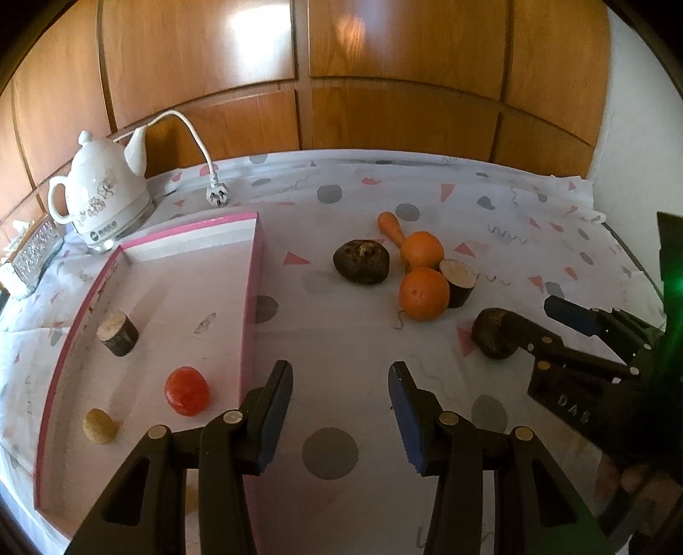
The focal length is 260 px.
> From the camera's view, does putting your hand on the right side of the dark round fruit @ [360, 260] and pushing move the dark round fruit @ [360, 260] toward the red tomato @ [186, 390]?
yes
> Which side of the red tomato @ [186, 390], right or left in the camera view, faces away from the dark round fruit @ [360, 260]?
left
